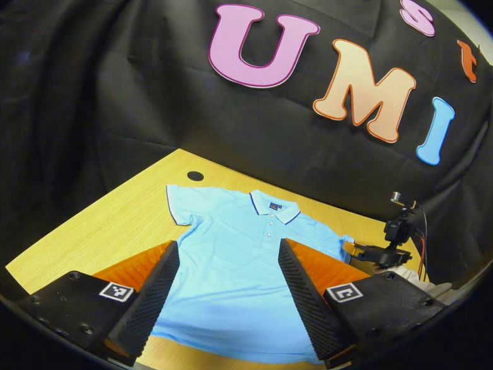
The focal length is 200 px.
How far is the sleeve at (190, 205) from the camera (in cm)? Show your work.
True size ≈ 12.0 cm
Opposite edges: (167, 205), (213, 205)
Apparent size = 213 − 167 = 46 px
Distance from the camera = focal length × true size ÷ apparent size = 200 × 12.0 ÷ 46 = 52.2 cm
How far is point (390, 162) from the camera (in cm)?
53.1
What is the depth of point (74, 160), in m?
0.66
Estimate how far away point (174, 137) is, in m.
0.72
